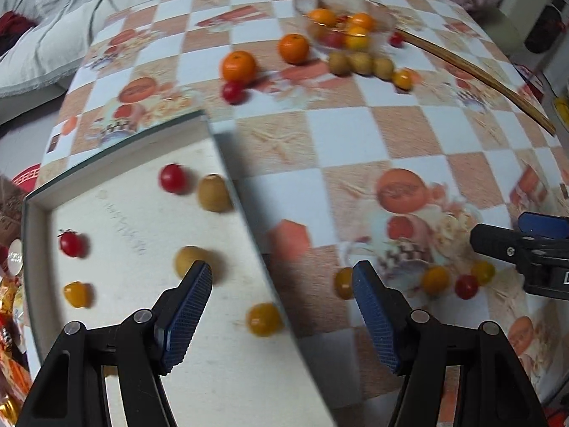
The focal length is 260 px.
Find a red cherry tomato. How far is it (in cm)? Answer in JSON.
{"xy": [172, 176], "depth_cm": 18.5}
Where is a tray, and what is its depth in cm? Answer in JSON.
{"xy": [242, 392], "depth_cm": 14.0}
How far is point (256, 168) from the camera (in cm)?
21.2
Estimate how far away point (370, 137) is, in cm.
22.5
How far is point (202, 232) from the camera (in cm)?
18.7
